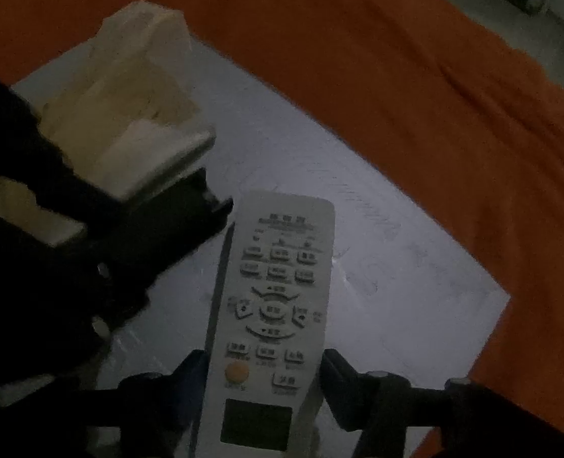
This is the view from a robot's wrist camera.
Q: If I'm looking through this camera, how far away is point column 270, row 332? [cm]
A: 13.4cm
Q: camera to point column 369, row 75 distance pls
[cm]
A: 29.8cm
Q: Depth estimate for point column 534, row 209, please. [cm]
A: 24.8cm
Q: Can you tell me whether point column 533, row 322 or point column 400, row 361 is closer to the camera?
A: point column 400, row 361
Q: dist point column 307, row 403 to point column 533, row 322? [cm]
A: 17.3cm
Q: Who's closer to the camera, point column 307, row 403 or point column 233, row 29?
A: point column 307, row 403
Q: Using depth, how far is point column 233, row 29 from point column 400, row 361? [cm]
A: 30.6cm
